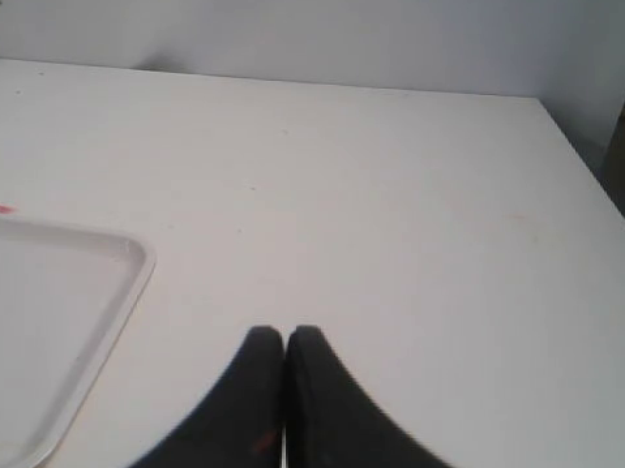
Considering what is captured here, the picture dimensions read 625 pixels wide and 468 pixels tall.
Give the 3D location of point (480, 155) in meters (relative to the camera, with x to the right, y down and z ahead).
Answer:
(0.154, -0.072, 0.603)

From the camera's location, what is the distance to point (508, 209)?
52.7cm

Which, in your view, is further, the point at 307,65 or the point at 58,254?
the point at 307,65

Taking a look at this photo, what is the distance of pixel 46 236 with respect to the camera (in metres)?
0.43

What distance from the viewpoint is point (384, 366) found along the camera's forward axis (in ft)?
1.20

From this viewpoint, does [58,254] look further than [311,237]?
No

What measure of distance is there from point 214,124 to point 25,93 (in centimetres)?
19.4

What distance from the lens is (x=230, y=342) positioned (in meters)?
0.37

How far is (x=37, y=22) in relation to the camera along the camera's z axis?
0.67 meters

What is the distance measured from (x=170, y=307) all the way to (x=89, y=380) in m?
0.07

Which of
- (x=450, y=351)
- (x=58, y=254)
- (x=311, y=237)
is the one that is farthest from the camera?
(x=311, y=237)

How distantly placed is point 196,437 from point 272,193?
43.7cm

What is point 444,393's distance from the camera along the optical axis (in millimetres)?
355

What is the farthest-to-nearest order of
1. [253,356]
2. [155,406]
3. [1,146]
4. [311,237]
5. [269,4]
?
[269,4]
[1,146]
[311,237]
[155,406]
[253,356]

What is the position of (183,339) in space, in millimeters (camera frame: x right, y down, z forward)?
(-74, 61, 366)

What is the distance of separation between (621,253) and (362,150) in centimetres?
22.5

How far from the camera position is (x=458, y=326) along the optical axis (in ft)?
1.31

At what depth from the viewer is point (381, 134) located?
621 mm

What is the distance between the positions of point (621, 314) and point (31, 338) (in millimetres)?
362

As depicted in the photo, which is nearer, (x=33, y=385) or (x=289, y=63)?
(x=33, y=385)

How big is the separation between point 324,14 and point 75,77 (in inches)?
10.63

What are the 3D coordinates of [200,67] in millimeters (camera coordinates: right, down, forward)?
(-124, -184, 702)

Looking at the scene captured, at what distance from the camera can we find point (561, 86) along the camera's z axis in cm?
72.1
